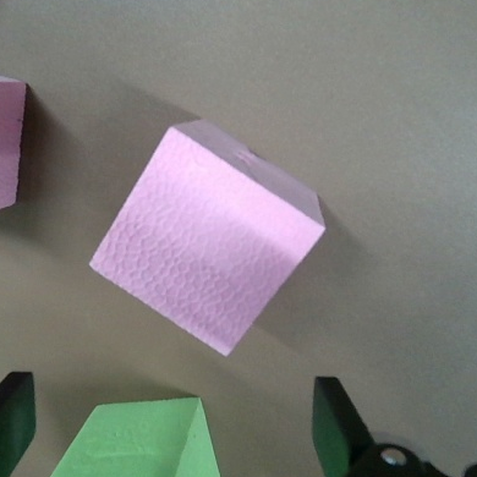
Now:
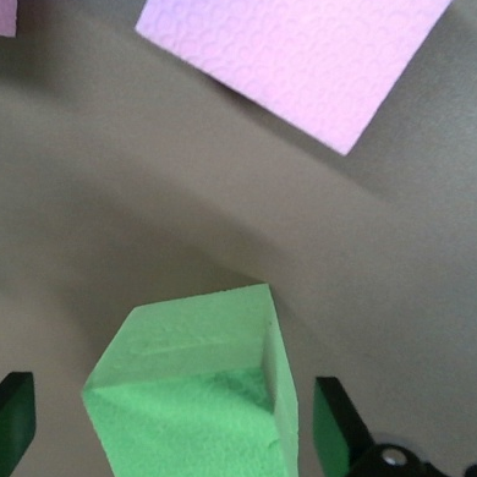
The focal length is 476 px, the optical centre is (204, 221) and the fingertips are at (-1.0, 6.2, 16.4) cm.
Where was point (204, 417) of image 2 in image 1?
out of view
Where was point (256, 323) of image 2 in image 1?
[179, 439]
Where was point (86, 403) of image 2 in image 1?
out of view
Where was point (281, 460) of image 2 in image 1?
out of view
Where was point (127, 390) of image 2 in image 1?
out of view
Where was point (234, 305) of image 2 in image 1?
[170, 416]
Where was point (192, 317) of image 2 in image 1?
[137, 424]
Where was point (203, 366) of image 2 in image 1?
[135, 474]
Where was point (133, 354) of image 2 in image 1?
[88, 455]
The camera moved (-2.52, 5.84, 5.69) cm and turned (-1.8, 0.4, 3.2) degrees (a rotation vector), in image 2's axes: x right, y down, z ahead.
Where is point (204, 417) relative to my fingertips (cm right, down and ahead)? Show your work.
In image 1: out of view, so can't triangulate
Depth by eye: about 14.5 cm
Right of the camera = (x - centre x) * depth / focal length = (204 - 204) * 14.5 / 476 = 0.0 cm
Down from the camera = (y - centre y) * depth / focal length = (417 - 221) * 14.5 / 476 = 6.0 cm
From the fingertips = (right, down, depth) - fingertips = (0.0, 6.0, 14.5) - (-1.0, 6.2, 16.4) = (1.0, -0.2, -1.9) cm
Is that point where the fingertips would close? yes
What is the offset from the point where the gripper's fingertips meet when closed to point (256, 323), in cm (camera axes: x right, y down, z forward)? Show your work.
In image 1: (179, 439)
Lens distortion: small
With the camera's turn undone = (179, 439) rotated by (1.8, -0.4, -3.2) degrees = (188, 422)
Disparity in y = 422 - 323 = 99 px
Pixels from centre = 422 - 221 = 201 px
Depth = (focal length * move down - pixels from centre * move ahead) / disparity = (476 * 5.84 - 201 * 5.69) / 99 = (2779.84 - 1143.69) / 99 = 1636.15 / 99 = 16.5 cm
Right of the camera = (x - centre x) * depth / focal length = (256 - 204) * 16.5 / 476 = 1.8 cm
Down from the camera = (y - centre y) * depth / focal length = (323 - 221) * 16.5 / 476 = 3.5 cm
From the fingertips = (right, down, depth) - fingertips = (1.8, 3.5, 16.5) - (-1.0, 6.2, 16.4) = (2.8, -2.7, 0.1) cm
Is that point where the fingertips would close? no
